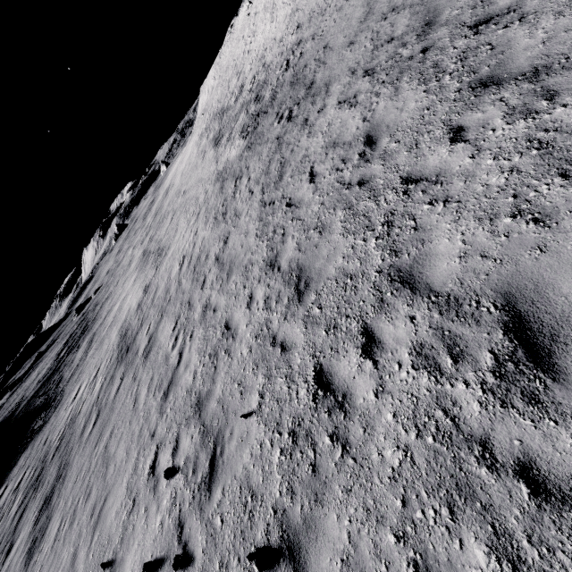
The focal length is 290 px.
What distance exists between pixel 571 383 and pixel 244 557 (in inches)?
192

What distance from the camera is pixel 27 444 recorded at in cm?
2183

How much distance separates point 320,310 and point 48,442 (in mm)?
22445

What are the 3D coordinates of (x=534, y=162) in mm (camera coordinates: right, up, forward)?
(3413, 1697, 3922)

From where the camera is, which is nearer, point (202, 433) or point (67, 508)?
point (202, 433)

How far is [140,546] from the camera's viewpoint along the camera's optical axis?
6336 mm

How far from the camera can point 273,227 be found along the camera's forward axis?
8930 mm

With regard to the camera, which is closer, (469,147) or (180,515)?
(469,147)

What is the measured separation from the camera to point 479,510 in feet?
8.99

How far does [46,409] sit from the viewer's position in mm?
23672

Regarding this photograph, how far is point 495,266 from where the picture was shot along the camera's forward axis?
12.0 ft

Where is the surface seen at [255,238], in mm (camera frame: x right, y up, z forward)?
(-1037, 1608, 9617)

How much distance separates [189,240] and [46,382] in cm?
2812

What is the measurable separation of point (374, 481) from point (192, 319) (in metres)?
8.33

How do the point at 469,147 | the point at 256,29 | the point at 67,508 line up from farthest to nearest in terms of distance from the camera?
the point at 256,29 → the point at 67,508 → the point at 469,147

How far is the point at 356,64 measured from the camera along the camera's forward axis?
10.2m

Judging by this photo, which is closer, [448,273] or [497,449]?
[497,449]

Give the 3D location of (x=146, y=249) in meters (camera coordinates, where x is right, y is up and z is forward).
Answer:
(-15.56, 4.03, 31.81)

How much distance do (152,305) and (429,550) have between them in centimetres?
1610

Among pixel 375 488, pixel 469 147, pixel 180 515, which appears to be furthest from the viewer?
pixel 180 515

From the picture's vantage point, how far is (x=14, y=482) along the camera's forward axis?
61.6 feet

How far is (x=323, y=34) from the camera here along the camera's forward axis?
15.4 m

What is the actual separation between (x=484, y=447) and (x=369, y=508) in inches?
60.3
